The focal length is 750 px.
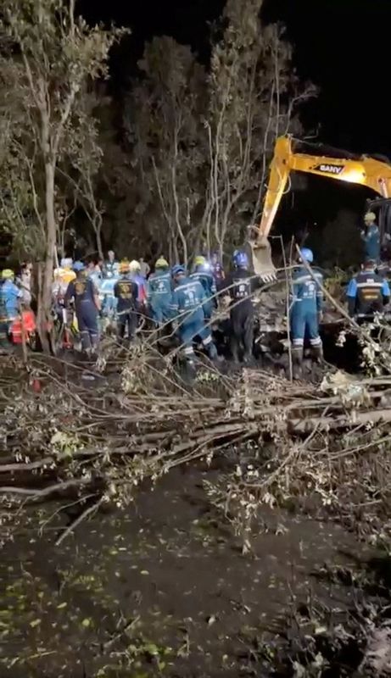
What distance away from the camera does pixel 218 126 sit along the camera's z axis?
853 inches

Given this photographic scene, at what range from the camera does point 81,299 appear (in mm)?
10578

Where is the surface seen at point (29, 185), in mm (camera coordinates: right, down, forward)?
(-3488, -3230, 15820)

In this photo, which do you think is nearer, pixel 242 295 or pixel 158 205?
pixel 242 295

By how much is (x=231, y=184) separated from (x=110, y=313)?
1303 cm

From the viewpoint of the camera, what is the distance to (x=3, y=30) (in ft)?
32.6

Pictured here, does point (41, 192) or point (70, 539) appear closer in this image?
point (70, 539)

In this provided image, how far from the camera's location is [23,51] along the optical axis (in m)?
9.94

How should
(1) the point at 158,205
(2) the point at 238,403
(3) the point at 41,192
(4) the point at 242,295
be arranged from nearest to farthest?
(2) the point at 238,403 → (4) the point at 242,295 → (3) the point at 41,192 → (1) the point at 158,205

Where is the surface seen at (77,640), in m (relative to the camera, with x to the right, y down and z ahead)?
(-0.58, 1.49, 3.73)

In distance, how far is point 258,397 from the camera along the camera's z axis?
4.57m

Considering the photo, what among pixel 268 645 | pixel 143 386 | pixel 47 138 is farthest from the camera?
pixel 47 138

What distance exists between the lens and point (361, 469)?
17.0 ft

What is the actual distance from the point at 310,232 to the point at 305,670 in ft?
87.3

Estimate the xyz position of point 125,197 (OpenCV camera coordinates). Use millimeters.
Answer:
(-2468, -4981, 26438)

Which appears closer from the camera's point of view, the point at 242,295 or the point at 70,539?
the point at 70,539

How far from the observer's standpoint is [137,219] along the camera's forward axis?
2664 cm

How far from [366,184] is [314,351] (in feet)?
12.3

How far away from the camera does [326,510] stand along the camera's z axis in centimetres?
523

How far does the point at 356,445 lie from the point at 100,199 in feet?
75.2

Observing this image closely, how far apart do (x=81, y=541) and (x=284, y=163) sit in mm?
8657

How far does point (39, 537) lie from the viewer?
4.92 m

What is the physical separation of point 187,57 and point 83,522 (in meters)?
20.6
